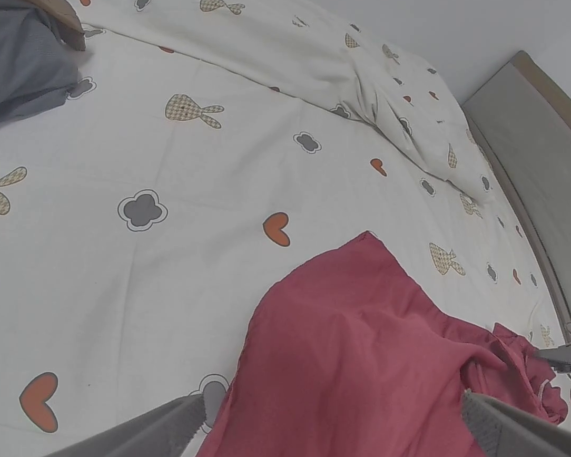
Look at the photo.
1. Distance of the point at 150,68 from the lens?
Close to 38.6 centimetres.
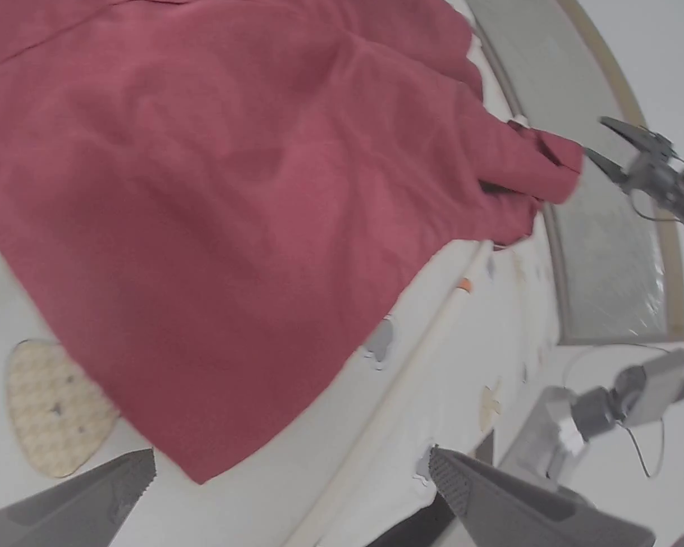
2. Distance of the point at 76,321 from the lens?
Close to 8.3 centimetres.
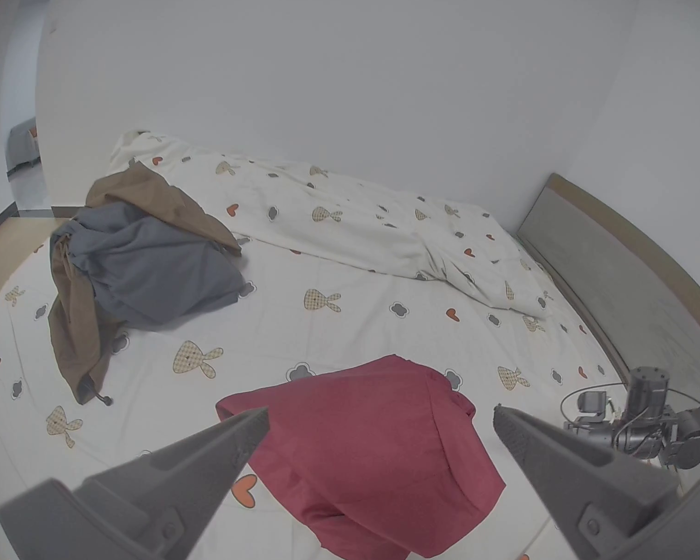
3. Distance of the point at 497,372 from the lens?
Close to 44.0 centimetres.
